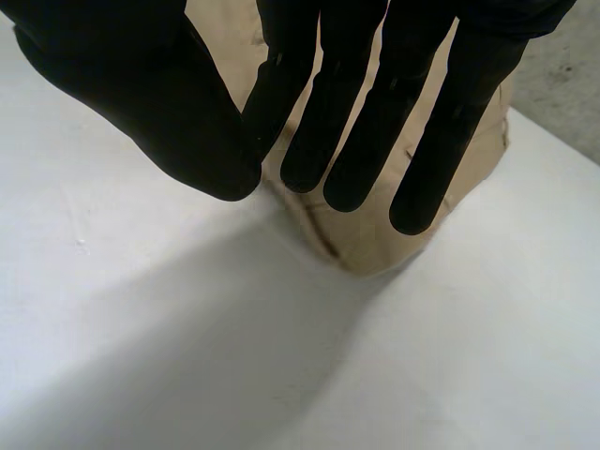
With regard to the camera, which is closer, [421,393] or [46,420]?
[46,420]

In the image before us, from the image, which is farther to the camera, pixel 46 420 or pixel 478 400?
pixel 478 400

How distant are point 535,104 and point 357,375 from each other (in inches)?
22.85

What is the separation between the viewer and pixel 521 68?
1.809 ft

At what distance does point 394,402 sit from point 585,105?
56.8 centimetres

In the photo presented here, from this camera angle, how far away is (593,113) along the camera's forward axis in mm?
514

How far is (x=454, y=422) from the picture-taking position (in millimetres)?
161

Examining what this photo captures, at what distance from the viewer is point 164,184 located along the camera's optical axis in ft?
0.61

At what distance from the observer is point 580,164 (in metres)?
0.49

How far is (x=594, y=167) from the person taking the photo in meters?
0.51

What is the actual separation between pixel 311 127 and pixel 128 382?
0.364ft

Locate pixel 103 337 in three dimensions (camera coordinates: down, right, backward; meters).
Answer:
(0.042, -0.070, -0.133)

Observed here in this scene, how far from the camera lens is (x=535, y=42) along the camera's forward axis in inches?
20.70

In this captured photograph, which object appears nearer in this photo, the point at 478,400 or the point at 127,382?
the point at 127,382

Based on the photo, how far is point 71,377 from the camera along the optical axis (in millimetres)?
123

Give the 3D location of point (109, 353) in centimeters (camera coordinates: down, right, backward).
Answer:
(4.7, -6.7, -13.1)

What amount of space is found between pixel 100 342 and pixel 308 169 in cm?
9.9

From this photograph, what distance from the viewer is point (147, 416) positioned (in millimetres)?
123

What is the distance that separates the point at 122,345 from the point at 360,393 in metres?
0.10

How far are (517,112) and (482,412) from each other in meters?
0.54

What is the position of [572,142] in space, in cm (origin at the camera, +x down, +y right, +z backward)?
(-11.9, 40.9, -54.3)
